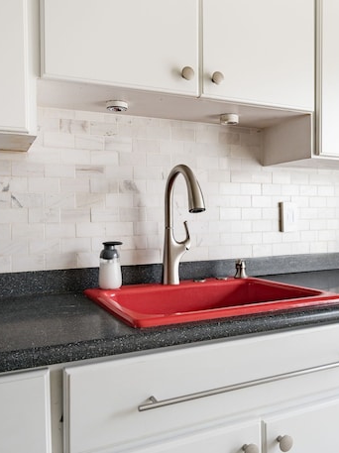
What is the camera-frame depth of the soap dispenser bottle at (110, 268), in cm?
138.0
